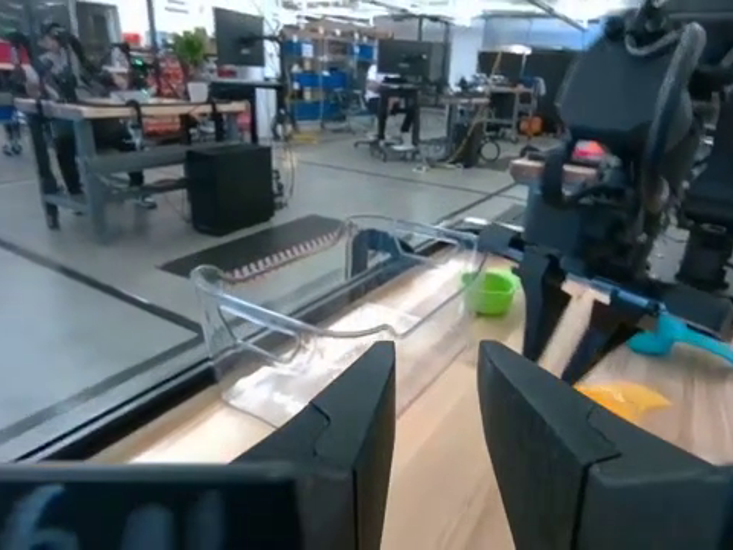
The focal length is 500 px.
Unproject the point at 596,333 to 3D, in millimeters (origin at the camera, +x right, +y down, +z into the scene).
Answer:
(154, 39, 322)

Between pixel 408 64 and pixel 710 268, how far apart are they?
4.553 metres

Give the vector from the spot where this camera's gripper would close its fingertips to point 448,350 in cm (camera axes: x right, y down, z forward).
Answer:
(6.6, 5.7, 38.9)

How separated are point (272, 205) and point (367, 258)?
286.7 cm

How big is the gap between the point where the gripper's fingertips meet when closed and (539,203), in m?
0.224

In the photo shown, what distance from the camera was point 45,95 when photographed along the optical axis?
3.058 m

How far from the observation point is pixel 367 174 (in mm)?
4425

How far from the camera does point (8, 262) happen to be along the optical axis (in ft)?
9.085

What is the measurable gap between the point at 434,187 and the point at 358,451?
14.261 ft

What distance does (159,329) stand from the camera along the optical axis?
2106 mm

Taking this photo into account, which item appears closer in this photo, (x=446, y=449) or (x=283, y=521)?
(x=283, y=521)

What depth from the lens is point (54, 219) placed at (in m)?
3.320

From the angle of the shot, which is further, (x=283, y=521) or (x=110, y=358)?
(x=110, y=358)

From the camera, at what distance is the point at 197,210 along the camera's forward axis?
321.0 cm

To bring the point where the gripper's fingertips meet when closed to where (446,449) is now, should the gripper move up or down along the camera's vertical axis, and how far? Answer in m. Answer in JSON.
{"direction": "down", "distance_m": 0.110}

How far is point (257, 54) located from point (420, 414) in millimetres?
4251

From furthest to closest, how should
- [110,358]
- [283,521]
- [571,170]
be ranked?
1. [110,358]
2. [571,170]
3. [283,521]

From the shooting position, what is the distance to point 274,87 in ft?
12.926

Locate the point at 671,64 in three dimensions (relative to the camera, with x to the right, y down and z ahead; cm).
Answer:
(16.1, -11.1, 24.9)

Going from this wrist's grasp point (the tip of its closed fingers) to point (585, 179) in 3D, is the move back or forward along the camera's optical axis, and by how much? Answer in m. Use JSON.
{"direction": "forward", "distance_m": 0.180}

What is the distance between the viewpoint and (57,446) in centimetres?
33.9

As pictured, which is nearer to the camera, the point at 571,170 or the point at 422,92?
the point at 571,170

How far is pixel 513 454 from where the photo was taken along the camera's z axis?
8.1 cm

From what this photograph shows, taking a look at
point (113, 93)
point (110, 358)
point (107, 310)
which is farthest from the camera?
point (113, 93)

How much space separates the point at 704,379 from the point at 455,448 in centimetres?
27.9

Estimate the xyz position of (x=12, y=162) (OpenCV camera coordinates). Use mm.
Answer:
(-3152, -1003, 4597)

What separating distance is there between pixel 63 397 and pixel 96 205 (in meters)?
1.652
